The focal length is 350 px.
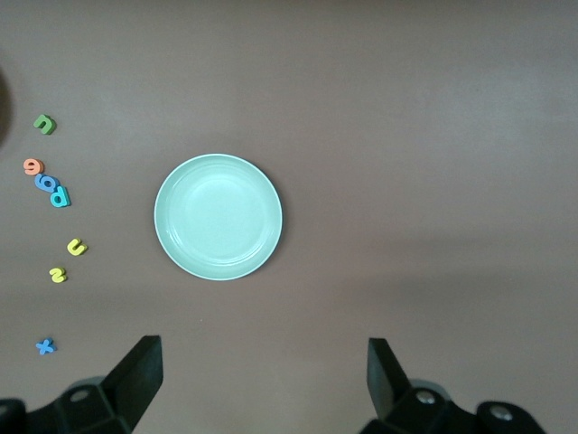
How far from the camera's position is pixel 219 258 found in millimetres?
572

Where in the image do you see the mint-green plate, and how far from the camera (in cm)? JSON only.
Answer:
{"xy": [219, 217], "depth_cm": 56.3}

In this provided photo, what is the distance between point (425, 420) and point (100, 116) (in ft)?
1.97

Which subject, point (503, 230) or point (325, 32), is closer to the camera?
point (325, 32)

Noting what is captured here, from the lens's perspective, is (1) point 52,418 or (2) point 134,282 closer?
(1) point 52,418

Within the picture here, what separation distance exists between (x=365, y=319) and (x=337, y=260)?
0.12 metres

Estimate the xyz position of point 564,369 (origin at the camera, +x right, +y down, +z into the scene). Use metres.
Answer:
(0.481, 0.266, 0.612)

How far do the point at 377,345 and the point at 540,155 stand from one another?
1.887 feet

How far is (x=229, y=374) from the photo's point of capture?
0.61 meters

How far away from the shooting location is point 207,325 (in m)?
0.60

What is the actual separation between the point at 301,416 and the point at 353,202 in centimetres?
39.5

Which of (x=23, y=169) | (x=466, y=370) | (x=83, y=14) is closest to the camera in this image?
(x=83, y=14)

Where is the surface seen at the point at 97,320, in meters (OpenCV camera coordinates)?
(-0.332, 0.175, 0.596)

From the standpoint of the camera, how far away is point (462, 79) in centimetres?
53.7

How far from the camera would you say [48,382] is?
613 mm

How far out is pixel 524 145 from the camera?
0.55 meters

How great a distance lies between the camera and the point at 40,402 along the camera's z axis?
2.032ft

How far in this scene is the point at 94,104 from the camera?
541 millimetres
